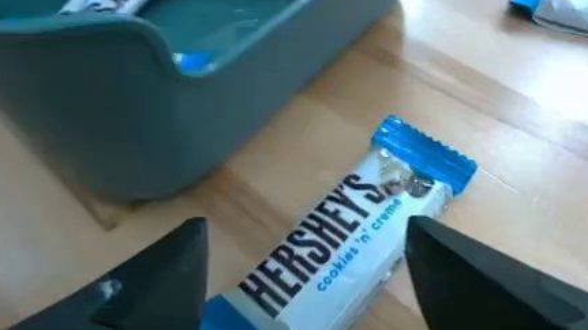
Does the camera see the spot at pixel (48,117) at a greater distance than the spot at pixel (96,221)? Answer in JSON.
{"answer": false}
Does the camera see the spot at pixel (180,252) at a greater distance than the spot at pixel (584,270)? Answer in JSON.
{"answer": false}
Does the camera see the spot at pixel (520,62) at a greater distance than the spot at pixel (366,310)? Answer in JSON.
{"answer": true}
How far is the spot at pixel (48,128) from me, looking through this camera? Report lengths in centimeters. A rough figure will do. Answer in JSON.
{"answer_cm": 10}
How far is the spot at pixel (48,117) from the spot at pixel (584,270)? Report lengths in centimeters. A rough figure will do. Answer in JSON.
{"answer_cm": 15}
